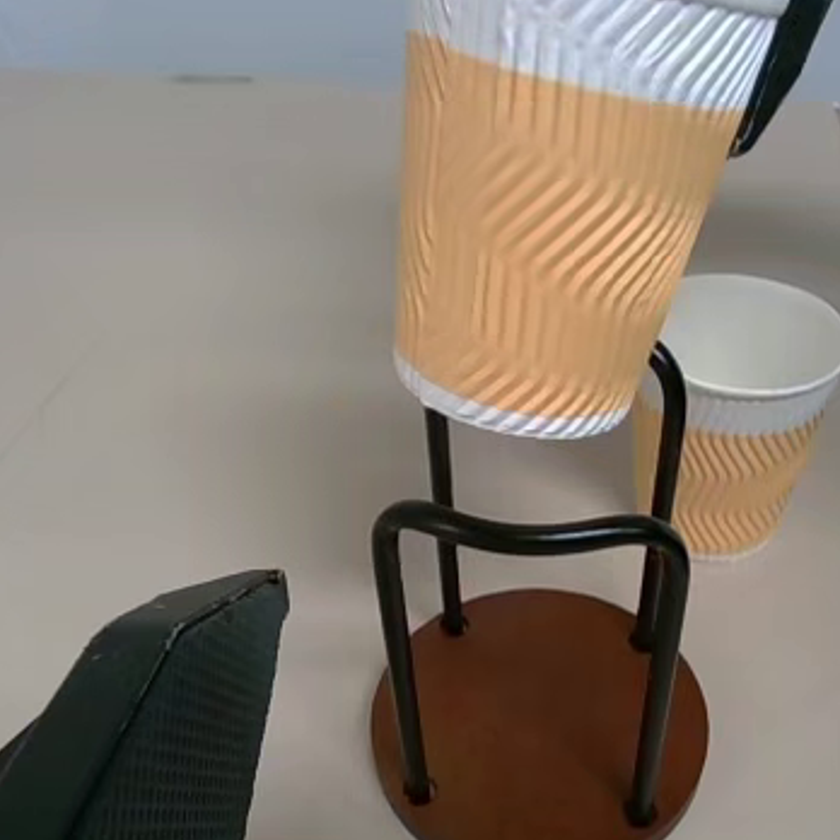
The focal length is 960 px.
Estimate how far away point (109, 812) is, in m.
0.06
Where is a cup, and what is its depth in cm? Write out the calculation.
Position in the image: (763, 351)
Opposite edges: (756, 278), (756, 549)
Size in the image = 549 − 278 = 271 px
Actual size ≈ 9.7 cm
Depth = focal length × actual size / size in the image = 960 × 9.7 / 271 = 34.4 cm
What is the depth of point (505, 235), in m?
0.19
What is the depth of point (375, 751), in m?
0.29
